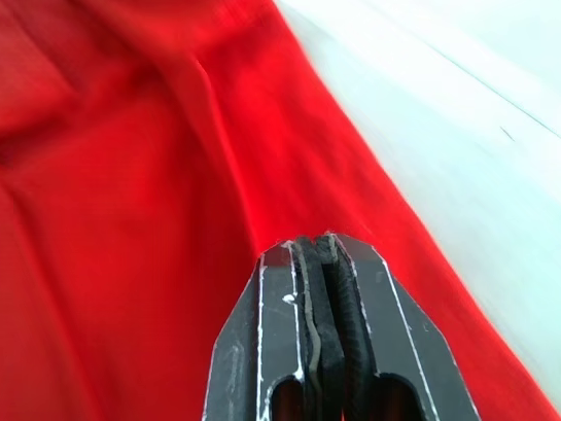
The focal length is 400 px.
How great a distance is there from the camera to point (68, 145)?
16.3 centimetres

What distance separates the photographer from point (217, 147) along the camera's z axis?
150 millimetres

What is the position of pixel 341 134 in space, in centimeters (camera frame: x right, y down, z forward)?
(2.5, -3.2, 16.7)

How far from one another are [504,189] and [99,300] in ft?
0.515

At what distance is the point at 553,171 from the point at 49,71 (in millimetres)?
225

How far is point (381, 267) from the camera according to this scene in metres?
0.074

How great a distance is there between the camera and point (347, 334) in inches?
2.51

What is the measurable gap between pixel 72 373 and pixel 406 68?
7.28 inches

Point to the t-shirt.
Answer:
(103, 218)

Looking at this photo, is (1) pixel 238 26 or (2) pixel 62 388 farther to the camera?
(1) pixel 238 26

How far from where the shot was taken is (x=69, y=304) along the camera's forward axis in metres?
0.130

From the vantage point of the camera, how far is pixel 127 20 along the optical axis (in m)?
0.194

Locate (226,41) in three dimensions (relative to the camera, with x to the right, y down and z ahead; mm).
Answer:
(-25, -78, 185)

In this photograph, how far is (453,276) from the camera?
0.139 meters

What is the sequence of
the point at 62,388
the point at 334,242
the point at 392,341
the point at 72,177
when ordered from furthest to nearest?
the point at 72,177 → the point at 62,388 → the point at 334,242 → the point at 392,341

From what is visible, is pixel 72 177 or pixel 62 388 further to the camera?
pixel 72 177

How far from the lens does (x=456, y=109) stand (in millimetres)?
182
